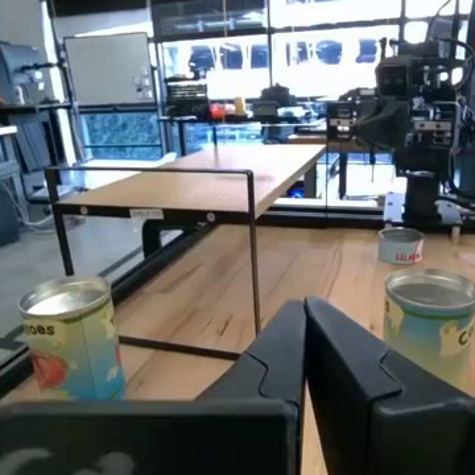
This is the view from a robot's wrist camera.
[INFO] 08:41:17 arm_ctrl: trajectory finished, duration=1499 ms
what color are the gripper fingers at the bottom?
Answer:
The gripper fingers are black.
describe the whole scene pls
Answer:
A gripper points out over a light wood tabletop with labeled cans on both sides and a small shelf with a thin dark frame on the left. Dark robotic equipment stands at the back right. Behind it all are a whiteboard, a cluttered bench and large bright windows.
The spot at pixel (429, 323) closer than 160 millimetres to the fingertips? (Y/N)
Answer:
N
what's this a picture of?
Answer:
It's a wrist-camera view of a wooden work table with a few cans, a wire-framed shelf and some robot hardware in a lab-like room.
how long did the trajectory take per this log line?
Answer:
It took 1499 ms.
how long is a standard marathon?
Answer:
A marathon is about 42.195 km long.
